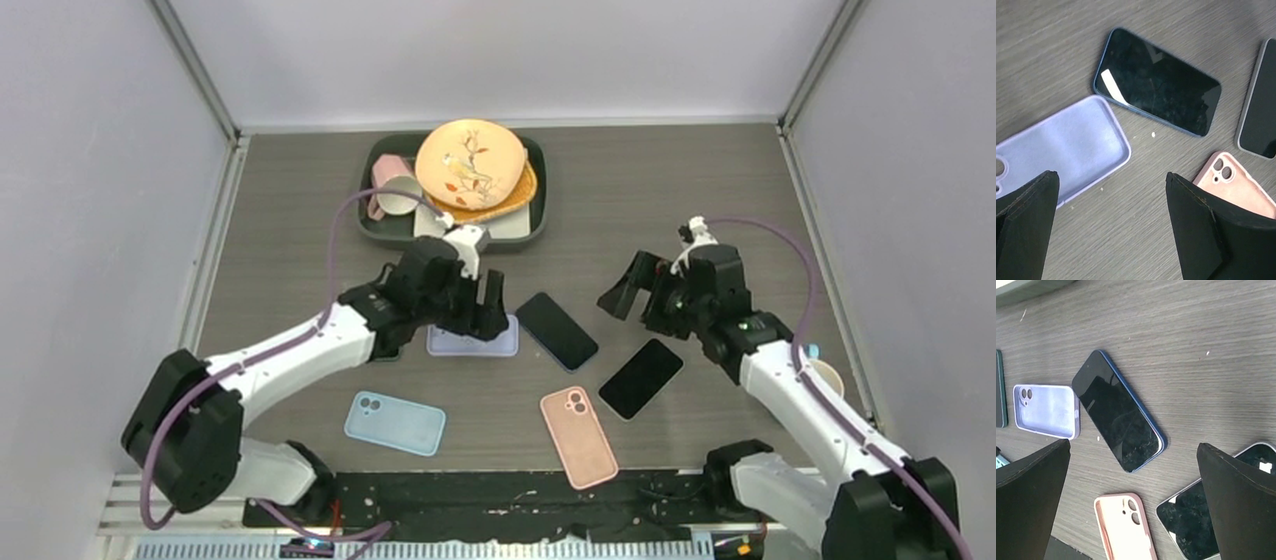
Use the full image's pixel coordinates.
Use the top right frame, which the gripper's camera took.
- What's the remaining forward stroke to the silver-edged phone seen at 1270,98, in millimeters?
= 162
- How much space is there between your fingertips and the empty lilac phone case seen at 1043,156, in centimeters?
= 9.8
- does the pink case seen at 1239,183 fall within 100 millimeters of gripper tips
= No
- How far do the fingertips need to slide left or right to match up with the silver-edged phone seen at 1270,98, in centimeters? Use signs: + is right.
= +20.3
